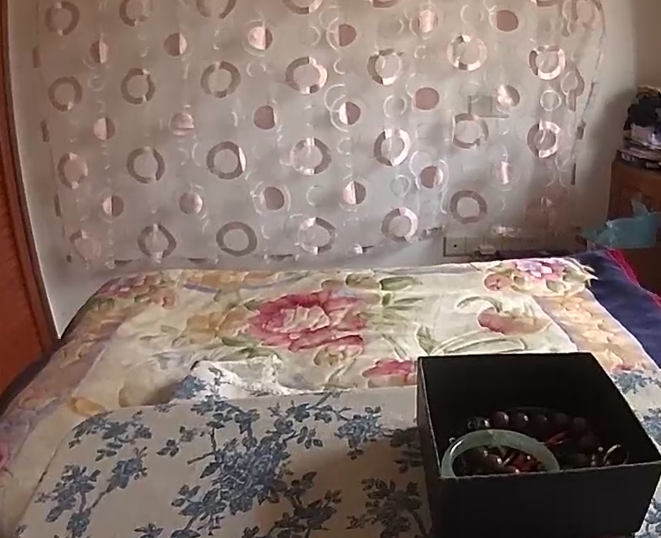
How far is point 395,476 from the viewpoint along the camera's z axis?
1.085 feet

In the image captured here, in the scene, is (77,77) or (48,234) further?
(48,234)

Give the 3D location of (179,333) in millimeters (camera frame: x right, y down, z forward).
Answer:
(-351, 138, 1220)

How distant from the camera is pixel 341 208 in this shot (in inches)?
85.82

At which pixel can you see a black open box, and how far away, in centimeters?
(535, 502), 24.7 centimeters

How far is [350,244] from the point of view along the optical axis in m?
2.230

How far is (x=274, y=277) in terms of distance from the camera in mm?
1495

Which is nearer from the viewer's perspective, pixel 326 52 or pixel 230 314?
pixel 230 314

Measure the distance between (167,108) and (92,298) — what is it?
93.1 centimetres

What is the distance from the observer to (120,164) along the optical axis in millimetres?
2063

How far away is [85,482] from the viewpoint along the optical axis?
0.345m

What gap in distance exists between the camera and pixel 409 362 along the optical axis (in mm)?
1032

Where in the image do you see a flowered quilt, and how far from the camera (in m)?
(356, 317), 1.242 m

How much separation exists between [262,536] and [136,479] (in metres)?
0.114

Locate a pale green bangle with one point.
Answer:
(458, 459)

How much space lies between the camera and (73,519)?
31.0 centimetres

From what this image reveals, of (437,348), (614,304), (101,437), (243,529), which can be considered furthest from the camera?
(614,304)

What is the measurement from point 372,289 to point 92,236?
1358mm

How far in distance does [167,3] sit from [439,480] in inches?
83.15

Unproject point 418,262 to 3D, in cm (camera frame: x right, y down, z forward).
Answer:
(36.4, -3.1, 225.9)
